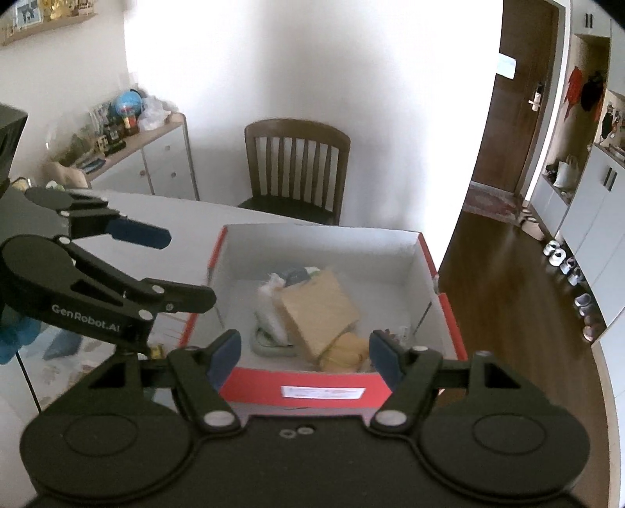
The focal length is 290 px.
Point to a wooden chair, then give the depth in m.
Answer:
(299, 168), 1.181 m

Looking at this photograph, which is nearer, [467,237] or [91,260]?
[91,260]

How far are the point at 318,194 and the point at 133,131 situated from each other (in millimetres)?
911

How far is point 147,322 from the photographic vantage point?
109mm

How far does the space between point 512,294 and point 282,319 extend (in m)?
1.684

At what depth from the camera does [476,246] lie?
176.0 centimetres

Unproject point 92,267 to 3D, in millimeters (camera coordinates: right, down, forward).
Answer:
(-106, 1, 116)

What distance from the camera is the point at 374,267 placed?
16.77 inches

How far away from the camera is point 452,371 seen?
0.277 ft

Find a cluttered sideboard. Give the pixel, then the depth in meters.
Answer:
(129, 152), 0.896 meters

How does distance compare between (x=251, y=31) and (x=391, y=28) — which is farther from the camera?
(x=251, y=31)

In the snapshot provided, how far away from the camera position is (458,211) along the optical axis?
1127mm

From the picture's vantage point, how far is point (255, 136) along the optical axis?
109.8 centimetres

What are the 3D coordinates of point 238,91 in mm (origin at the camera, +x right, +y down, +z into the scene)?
(-278, -723, 1027)

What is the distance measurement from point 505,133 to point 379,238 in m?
2.678

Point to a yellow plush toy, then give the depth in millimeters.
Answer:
(346, 354), 311 millimeters

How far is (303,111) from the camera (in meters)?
1.033

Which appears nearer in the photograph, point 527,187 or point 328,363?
point 328,363

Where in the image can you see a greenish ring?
(270,346)

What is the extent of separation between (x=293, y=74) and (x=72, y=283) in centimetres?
111.9

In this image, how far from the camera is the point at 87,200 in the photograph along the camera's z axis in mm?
171
